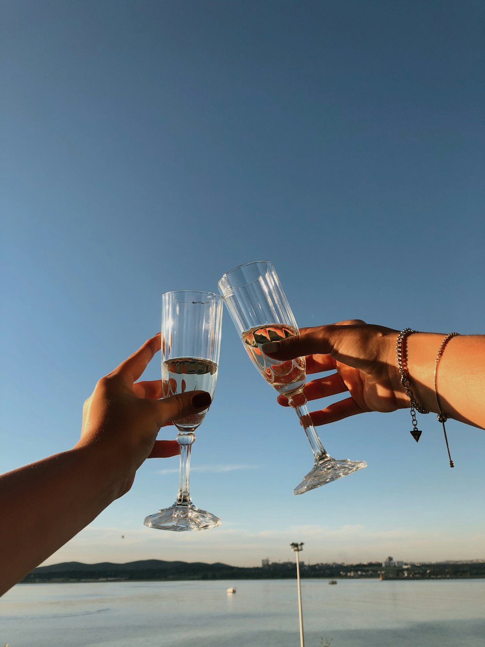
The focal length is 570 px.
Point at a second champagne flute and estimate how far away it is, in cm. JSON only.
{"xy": [189, 375], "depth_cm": 48.5}
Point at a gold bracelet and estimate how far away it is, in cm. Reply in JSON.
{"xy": [441, 414], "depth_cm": 50.0}
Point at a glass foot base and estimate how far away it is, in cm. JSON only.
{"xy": [182, 519], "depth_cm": 44.6}
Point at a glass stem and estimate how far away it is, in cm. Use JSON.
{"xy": [184, 468], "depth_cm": 48.6}
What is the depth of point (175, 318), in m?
0.50
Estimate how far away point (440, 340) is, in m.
0.50
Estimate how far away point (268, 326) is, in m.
0.52
